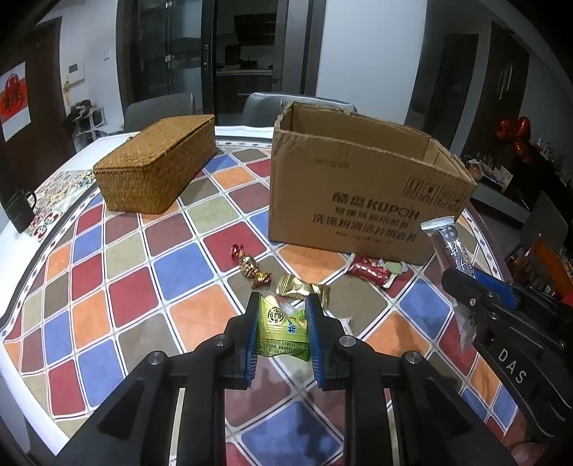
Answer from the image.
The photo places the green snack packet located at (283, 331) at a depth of 0.10 meters.
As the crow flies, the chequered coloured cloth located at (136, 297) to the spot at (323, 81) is 1.36 meters.
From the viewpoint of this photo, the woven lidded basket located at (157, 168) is 0.27 meters away.
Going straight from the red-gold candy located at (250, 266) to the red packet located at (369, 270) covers 0.14 meters.
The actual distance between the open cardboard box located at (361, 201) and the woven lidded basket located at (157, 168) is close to 0.28 meters.
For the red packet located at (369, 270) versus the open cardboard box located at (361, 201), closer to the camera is the open cardboard box.
